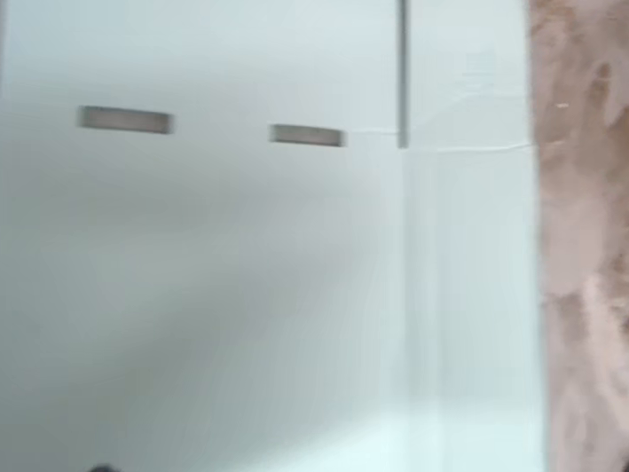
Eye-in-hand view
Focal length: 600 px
### Camera distance of the point at 35,391?
13.9 centimeters

### Along the viewing direction, how far away is the point at 22,68?
13.8 centimeters

### Kindly provide the distance between the point at 82,451 and the point at 22,68.
8.0 centimeters

### Camera distance of the point at 156,90?
14.8 centimeters

### Estimate how far from the lens the point at 398,203 is.
16.9 centimeters

### Guess how far the point at 620,346 is from the lens.
19.6 centimeters

